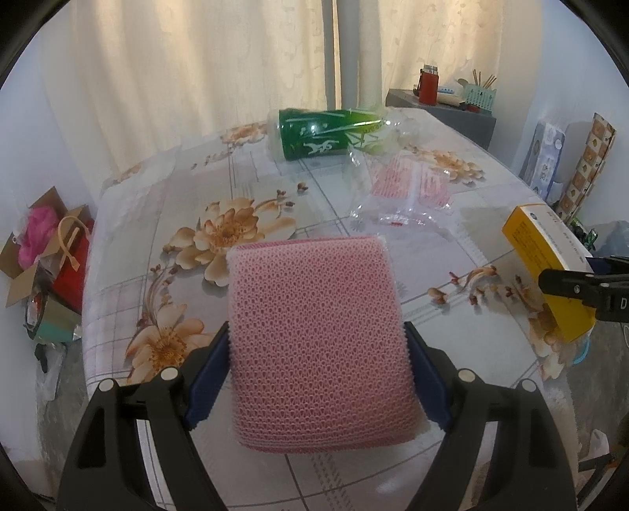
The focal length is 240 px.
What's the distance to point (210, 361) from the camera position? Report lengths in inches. 3.1 inches
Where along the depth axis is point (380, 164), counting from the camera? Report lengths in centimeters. 25.9 centimeters
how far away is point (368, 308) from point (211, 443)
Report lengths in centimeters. 12.9 centimeters
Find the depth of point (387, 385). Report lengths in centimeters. 8.9 centimeters
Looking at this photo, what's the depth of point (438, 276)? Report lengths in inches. 7.2 inches
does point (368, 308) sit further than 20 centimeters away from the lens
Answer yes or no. no
